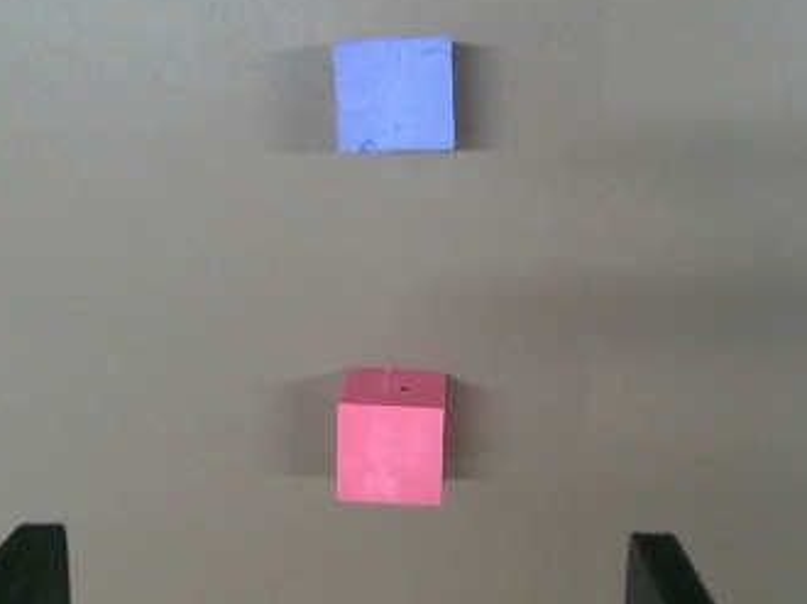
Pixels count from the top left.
Report the depth value at the bluish-purple cube. I need it in centimeters.
49.7 centimeters
Under 48 centimeters from my fingertips to the pinkish-red cube seen at [392, 436]?
yes
